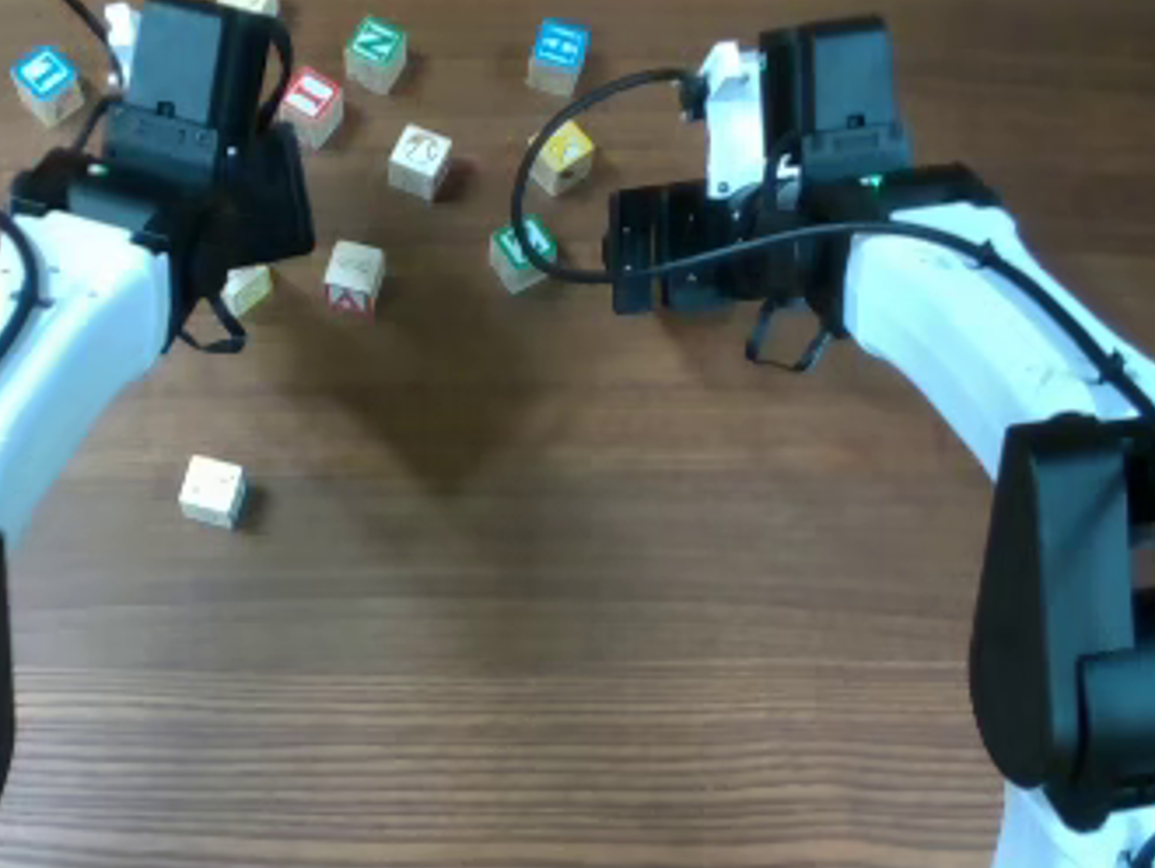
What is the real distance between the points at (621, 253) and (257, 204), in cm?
20.3
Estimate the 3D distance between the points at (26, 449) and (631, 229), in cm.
43.5
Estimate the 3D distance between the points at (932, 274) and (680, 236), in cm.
24.4
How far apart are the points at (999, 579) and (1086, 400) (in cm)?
6.5
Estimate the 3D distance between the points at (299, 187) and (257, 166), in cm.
3.1
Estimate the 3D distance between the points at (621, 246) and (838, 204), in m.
0.20
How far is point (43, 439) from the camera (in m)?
0.56
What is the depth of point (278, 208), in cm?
81.4
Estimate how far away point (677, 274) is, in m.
0.86
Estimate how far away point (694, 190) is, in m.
0.85
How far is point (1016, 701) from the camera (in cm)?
53.5
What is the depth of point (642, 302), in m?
0.88
